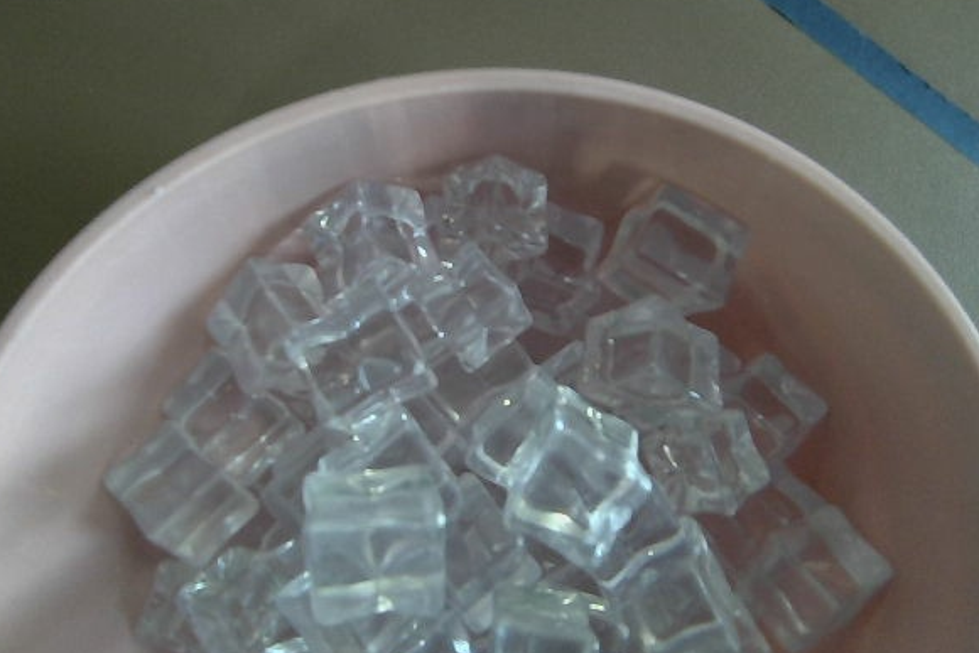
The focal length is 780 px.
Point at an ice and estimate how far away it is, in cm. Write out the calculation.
Pixel: (375, 522)
Edges: (304, 549), (444, 539)
Size in pixels = √((444 − 304)² + (549 − 539)²) = 140 px
Real size ≈ 3.0 cm
Depth = focal length × real size ÷ size in pixels = 780 × 3.0 ÷ 140 = 16.7 cm
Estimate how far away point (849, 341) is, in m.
0.17
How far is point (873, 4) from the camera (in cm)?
22.9
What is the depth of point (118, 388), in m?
0.17
